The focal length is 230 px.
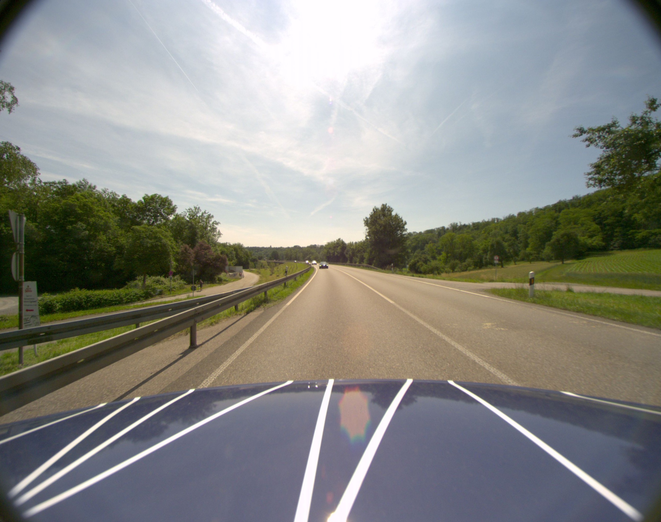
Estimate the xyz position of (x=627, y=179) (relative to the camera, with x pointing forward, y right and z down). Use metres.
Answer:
(8.99, 11.46, -3.26)

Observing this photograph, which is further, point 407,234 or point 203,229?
point 203,229

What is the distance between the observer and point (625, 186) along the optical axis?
10.1 meters

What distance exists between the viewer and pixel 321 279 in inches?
815

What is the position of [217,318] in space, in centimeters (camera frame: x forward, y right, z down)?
(513, -253, 121)

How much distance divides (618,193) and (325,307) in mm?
14352

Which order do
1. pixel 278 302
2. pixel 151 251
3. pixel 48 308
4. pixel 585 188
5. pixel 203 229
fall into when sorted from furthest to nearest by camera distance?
pixel 203 229 → pixel 151 251 → pixel 48 308 → pixel 585 188 → pixel 278 302

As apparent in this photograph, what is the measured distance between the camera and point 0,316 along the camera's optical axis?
18.5m

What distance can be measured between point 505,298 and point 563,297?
5738mm

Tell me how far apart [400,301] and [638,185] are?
1363 cm

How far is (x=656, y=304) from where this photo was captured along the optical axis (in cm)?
965

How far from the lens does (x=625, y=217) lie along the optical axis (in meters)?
10.2

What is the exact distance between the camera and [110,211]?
40.6 m

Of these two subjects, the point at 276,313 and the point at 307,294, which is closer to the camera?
the point at 276,313

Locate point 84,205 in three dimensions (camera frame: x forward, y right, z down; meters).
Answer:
(34.86, -37.21, -8.78)

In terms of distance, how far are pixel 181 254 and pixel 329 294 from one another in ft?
147

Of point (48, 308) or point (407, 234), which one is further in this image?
point (407, 234)

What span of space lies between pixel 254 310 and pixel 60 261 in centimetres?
4228

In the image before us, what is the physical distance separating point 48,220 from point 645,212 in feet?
184

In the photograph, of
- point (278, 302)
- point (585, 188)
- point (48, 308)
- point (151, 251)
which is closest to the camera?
point (278, 302)

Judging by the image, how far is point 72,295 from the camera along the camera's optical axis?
19.4 meters

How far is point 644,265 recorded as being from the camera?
184 feet

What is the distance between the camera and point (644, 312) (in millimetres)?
8008
